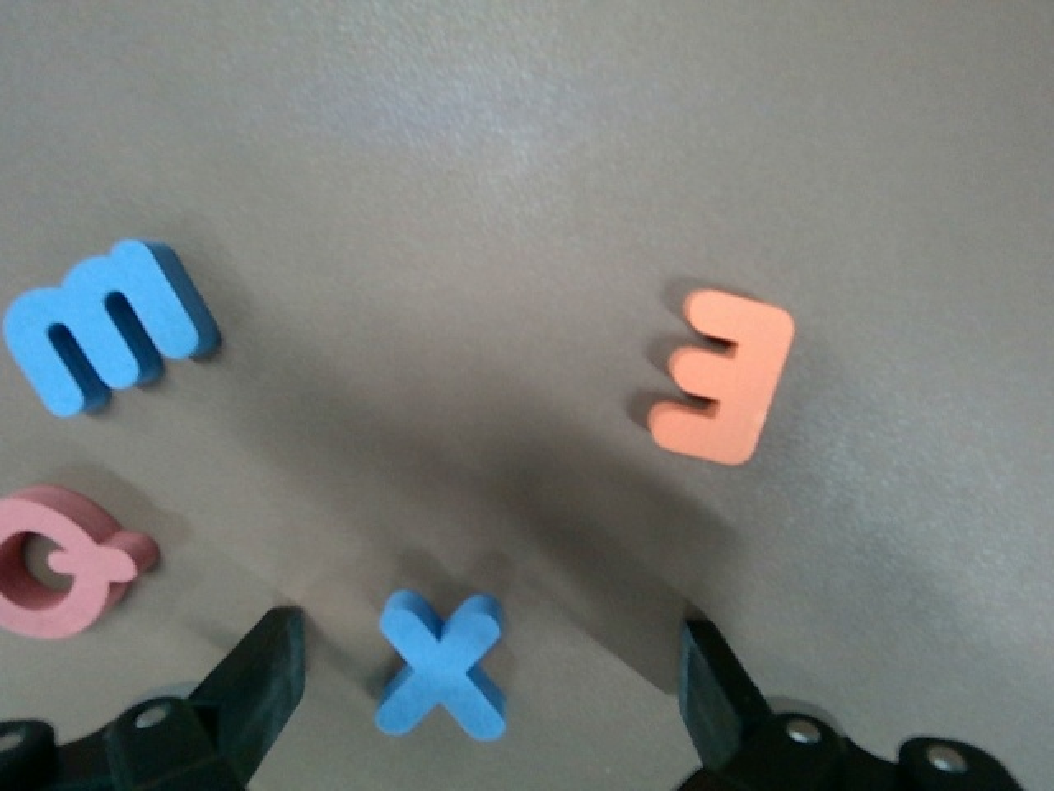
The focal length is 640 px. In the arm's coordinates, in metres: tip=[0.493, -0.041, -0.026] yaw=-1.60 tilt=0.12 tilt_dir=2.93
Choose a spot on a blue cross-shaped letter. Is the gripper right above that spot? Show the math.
Blue cross-shaped letter: pixel (440, 651)
Going straight down, the gripper lands at: (492, 644)
Offset right in the picture ≈ -0.009 m
Offset up in the picture ≈ 0.014 m
Picture right, in the arm's axes = (cos(yaw), sin(yaw)) = (cos(-1.60), sin(-1.60)) = (-0.029, -1.000)
Picture up, in the arm's axes = (-sin(yaw), cos(yaw)) = (1.000, -0.029)
Move = offset right * picture right + offset up * picture up = -0.009 * (-0.029, -1.000) + 0.014 * (1.000, -0.029) = (0.014, 0.009) m
Target = tip + move = (0.493, -0.041) + (0.014, 0.009) = (0.507, -0.032) m
Distance to move = sqrt(0.014^2 + 0.009^2) = 0.017 m
Lined up (within 0.02 m)? 0.017 < 0.02, so yes
